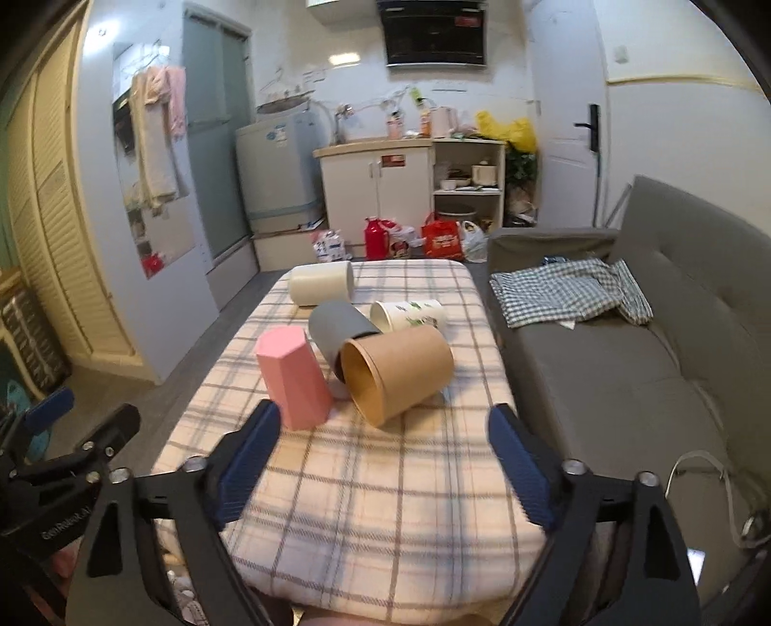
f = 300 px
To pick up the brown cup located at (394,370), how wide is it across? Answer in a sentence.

That'd be about 75 millimetres.

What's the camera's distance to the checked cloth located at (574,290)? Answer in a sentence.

I'd say 779 millimetres.

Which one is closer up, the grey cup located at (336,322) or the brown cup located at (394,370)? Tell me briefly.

The brown cup, I think.

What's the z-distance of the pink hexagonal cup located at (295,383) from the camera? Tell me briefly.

About 262 millimetres.

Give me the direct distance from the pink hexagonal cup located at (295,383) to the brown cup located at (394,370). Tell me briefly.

Around 93 millimetres, point to point.

